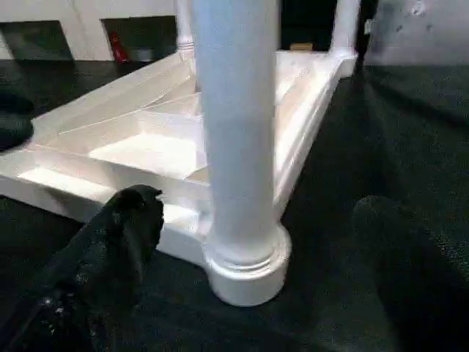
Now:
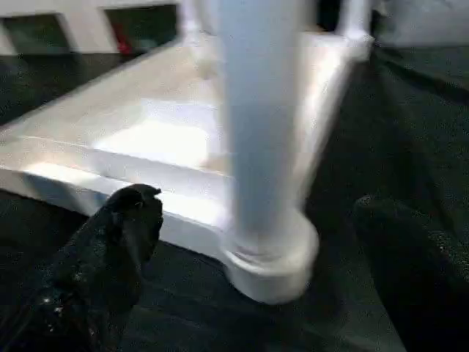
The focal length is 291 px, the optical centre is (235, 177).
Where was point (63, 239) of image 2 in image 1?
[59, 244]
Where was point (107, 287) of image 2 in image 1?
on the gripper
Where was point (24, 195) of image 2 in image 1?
[22, 201]
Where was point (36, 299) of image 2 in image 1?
on the gripper
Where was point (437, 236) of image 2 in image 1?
on the gripper
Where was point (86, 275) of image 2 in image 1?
on the gripper
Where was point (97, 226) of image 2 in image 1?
on the gripper
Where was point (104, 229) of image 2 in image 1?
on the gripper
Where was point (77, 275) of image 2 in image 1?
on the gripper
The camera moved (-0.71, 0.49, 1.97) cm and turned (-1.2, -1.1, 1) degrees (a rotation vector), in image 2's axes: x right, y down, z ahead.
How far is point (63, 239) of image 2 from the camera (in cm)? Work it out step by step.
Same point in image 1: (59, 244)
Lens distortion: small
With the camera's turn undone = (59, 244) rotated by (1.2, 1.1, -1) degrees = (68, 240)
Parallax in x = 68 − 63 = 5 px, too small to triangulate
Estimated depth ≈ 25.0 cm
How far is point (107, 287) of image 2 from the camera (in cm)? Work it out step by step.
Same point in image 1: it moves with the camera, so can't triangulate
Estimated depth ≈ 6.9 cm
